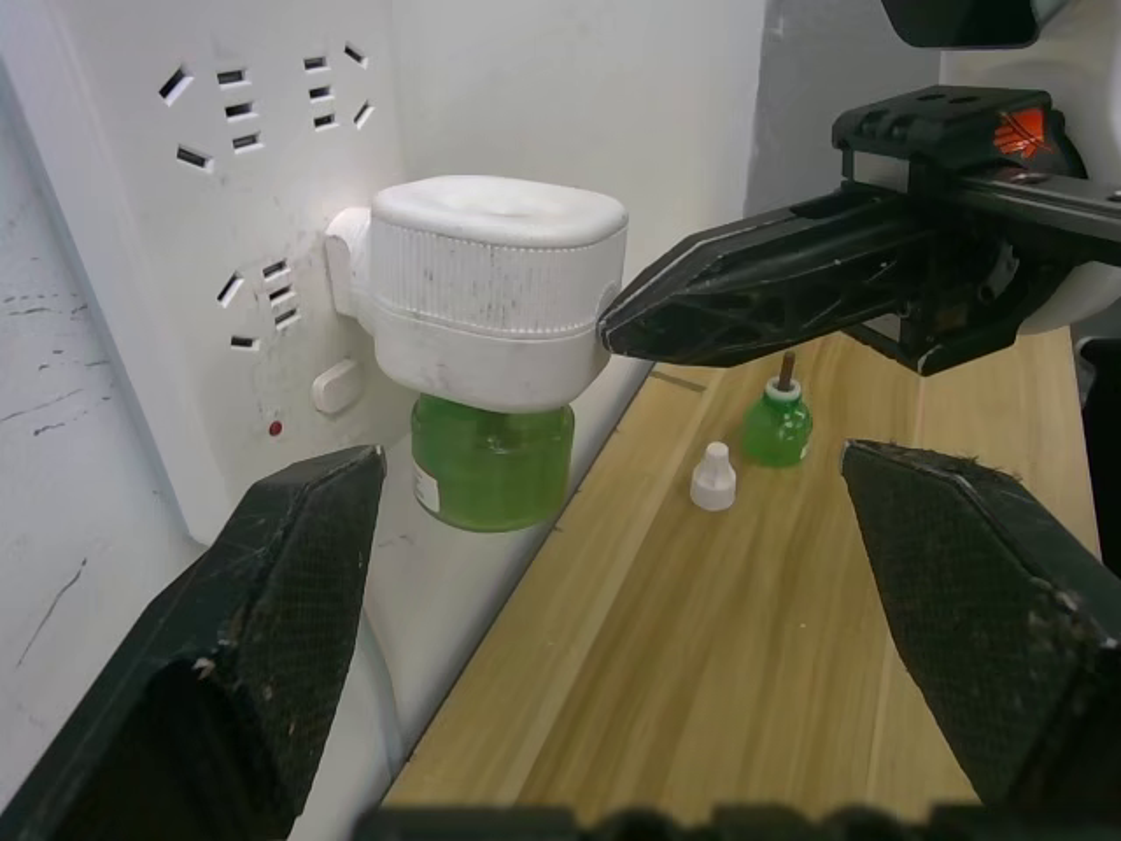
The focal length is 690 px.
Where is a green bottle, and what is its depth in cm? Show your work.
Location: (487, 468)
Edge pixels: (414, 461), (567, 473)
Size in the image = √((567 − 414)² + (473 − 461)²) = 153 px
Physical size ≈ 4.1 cm
Distance from the camera = focal length × physical size ÷ size in the image = 690 × 4.1 ÷ 153 = 18.5 cm
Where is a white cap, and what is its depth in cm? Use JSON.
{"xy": [713, 477], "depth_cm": 42.0}
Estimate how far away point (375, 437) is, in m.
0.21
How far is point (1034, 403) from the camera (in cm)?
49.0
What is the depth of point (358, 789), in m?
0.28
